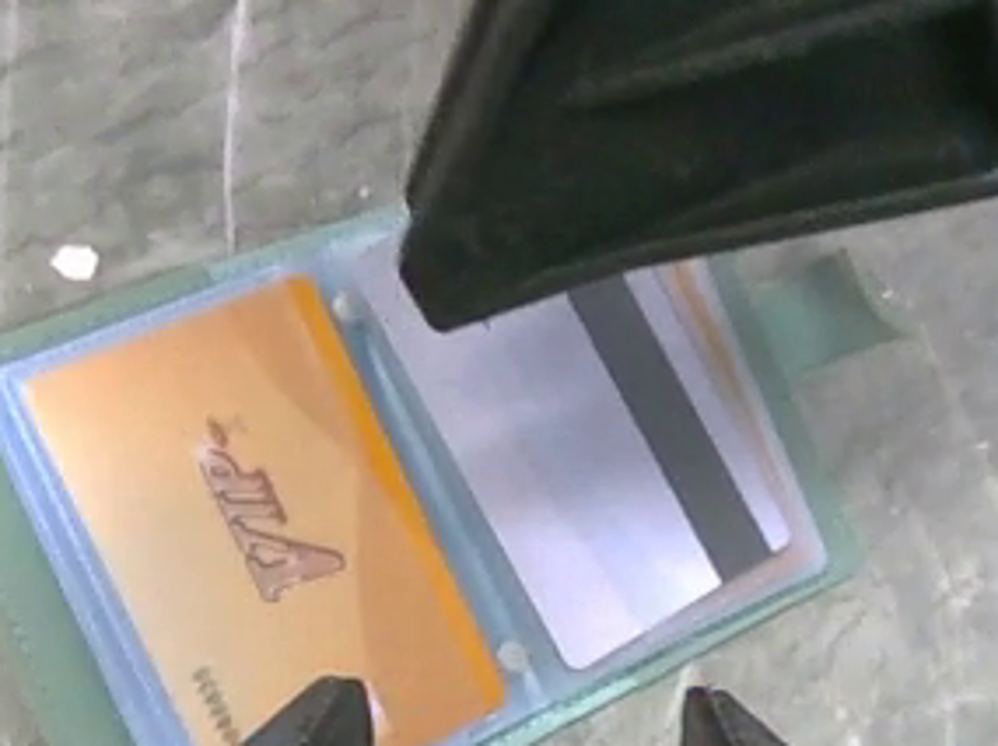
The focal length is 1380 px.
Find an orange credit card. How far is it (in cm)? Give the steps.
Location: (232, 474)
Edge pixels: (131, 611), (406, 479)
Span in the image = √((406 − 131)² + (611 − 479)²) = 305 px
Actual span ≈ 5.3 cm
Depth = focal length × actual span / span in the image = 1380 × 5.3 / 305 = 24.0 cm
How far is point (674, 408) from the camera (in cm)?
26.5
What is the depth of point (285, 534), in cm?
24.0
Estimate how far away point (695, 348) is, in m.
0.269
